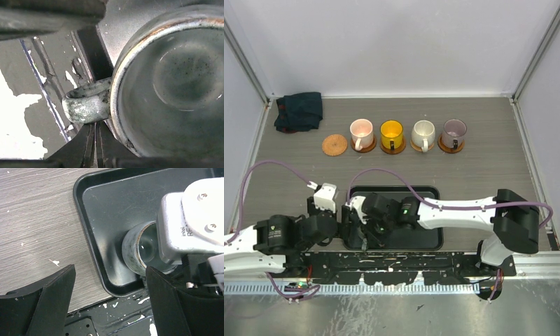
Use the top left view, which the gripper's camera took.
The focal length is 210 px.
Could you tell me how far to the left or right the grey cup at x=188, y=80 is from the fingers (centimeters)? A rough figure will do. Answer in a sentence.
Relative to the jaws, the side-to-side position of the grey cup at x=188, y=80 is 7 centimeters right.
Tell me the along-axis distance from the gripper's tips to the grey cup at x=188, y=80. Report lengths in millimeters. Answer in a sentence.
The remaining forward travel before the fingers are even with the grey cup at x=188, y=80 is 36 millimeters.
